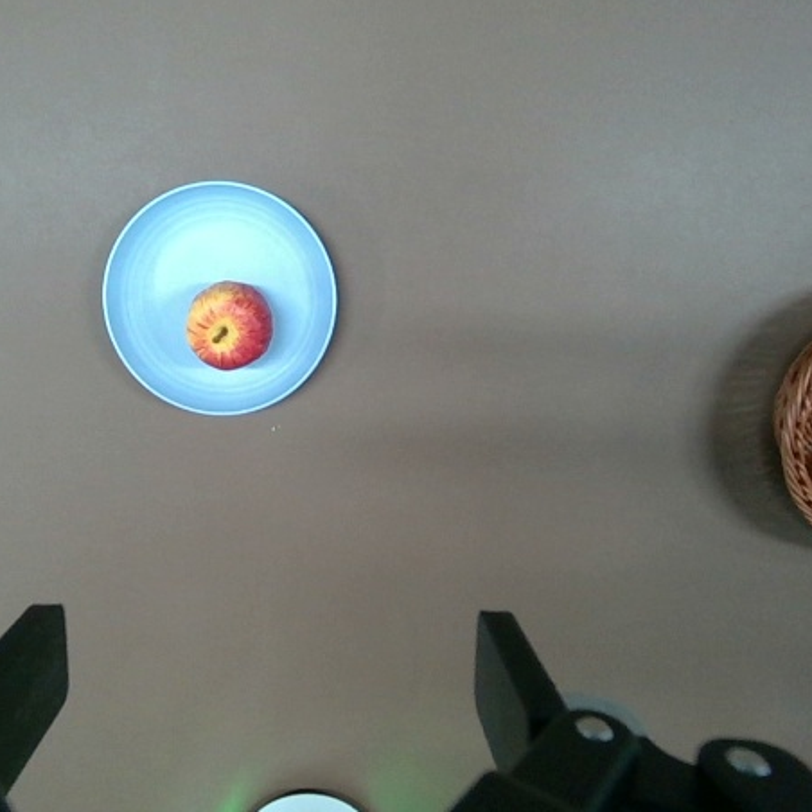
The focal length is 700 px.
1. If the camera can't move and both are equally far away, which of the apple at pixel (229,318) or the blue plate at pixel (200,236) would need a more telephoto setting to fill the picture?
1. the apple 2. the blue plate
1.
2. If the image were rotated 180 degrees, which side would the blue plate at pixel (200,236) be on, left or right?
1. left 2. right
2.
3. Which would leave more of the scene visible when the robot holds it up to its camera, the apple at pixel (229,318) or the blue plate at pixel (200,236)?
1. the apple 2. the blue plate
1.
